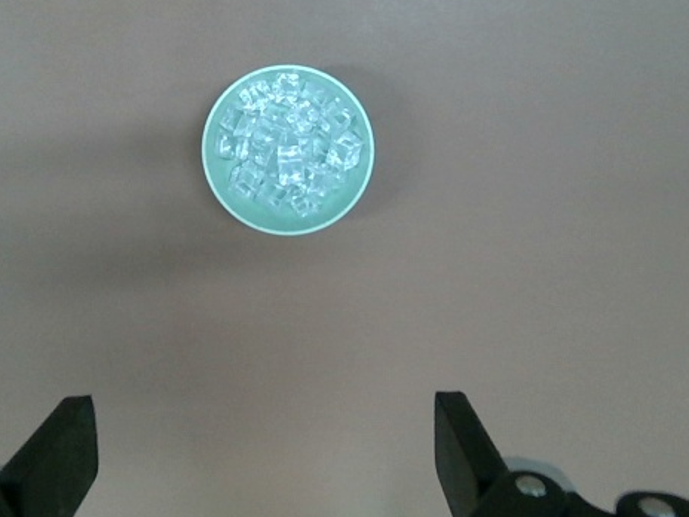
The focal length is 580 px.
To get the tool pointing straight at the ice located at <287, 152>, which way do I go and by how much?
Right by 0.1 centimeters, up by 5.8 centimeters
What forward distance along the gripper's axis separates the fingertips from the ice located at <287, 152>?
31.2 centimeters
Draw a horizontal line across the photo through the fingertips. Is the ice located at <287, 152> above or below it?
Above
